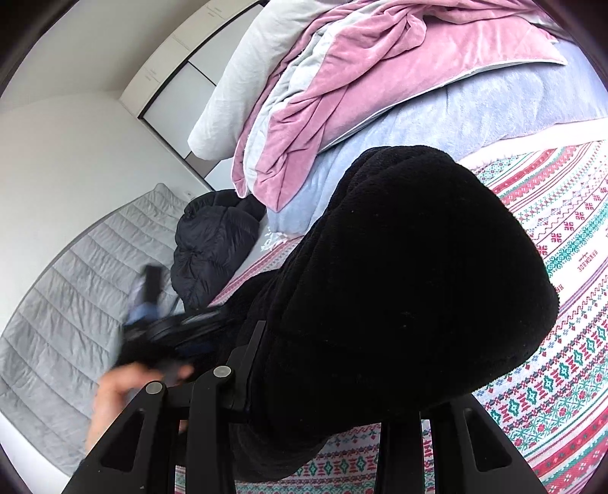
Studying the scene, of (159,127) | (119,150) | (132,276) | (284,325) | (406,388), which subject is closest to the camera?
(406,388)

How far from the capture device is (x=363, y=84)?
266 millimetres

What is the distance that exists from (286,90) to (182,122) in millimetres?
1935

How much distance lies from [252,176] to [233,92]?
18.8cm

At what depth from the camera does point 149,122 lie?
155.7cm

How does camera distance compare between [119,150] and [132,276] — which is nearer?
[132,276]

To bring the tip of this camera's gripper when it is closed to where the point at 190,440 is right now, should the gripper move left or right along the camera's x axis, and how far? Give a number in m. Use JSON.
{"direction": "left", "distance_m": 0.032}

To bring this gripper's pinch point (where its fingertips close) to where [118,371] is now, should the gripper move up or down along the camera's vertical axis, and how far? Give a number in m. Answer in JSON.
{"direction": "down", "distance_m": 0.045}

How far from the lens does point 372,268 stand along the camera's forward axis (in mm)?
60

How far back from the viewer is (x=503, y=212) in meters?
0.047

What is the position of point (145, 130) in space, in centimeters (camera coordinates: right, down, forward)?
(-146.0, -122.6, 151.3)

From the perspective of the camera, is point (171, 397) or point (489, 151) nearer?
point (171, 397)

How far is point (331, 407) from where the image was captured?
64 millimetres

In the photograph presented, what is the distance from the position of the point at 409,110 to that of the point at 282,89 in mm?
228

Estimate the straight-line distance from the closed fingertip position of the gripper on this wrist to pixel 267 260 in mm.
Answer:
502

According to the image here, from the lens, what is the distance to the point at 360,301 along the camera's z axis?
0.200ft

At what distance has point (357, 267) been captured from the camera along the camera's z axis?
6.2 cm

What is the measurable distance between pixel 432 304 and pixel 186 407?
0.082m

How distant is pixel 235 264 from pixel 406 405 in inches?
29.27

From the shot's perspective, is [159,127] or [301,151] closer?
[301,151]

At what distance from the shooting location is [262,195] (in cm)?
46.9

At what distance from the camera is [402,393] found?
54 millimetres

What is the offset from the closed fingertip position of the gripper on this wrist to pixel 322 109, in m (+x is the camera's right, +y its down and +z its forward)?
(0.027, -0.286, 0.190)

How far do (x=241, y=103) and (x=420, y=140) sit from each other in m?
0.342

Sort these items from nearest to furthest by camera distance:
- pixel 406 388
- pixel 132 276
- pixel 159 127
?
pixel 406 388, pixel 132 276, pixel 159 127

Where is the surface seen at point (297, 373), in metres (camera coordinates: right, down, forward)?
(-0.003, 0.035, 0.069)

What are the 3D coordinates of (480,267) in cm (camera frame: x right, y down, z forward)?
(4.5, 0.1, 4.9)
